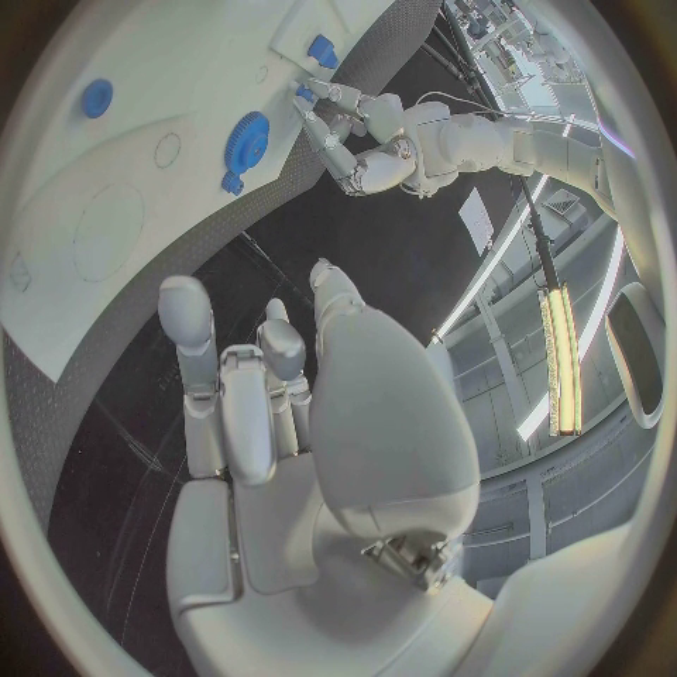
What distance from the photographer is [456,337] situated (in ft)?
8.595

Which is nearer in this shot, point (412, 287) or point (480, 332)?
point (412, 287)

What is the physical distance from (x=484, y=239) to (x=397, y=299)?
67.4 cm

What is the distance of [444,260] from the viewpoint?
3.088ft

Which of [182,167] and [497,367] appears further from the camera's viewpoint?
[497,367]

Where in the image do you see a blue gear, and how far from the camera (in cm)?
(248, 141), 14.4 cm

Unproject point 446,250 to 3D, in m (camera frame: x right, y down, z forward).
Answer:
(0.643, -0.393, 0.919)

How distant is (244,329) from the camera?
0.759 metres

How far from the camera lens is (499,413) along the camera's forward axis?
1.791 m

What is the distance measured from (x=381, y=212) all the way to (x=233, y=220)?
78.0cm

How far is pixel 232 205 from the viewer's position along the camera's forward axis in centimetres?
22.7

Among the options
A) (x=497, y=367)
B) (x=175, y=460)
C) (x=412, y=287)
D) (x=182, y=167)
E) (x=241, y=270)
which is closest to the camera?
(x=182, y=167)

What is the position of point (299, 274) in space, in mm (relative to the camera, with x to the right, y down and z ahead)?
(-156, -243, 888)

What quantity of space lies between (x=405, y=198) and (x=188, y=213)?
95.5 cm

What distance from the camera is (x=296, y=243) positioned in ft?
2.777

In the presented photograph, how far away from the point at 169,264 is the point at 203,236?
0.194 ft

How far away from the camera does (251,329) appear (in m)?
0.780

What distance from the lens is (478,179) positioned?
75.5cm
